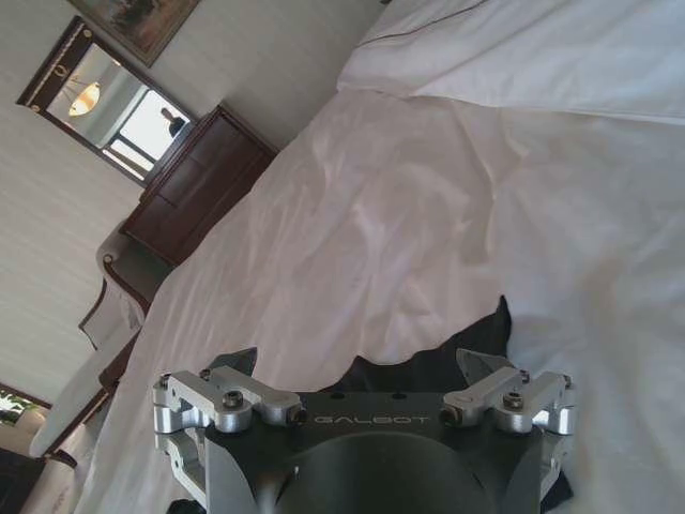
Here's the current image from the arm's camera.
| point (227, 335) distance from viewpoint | 804mm. |
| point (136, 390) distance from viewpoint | 1063mm. |
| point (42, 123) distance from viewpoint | 3032mm. |
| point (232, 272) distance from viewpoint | 1038mm. |
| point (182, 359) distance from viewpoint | 943mm. |
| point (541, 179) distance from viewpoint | 401mm. |
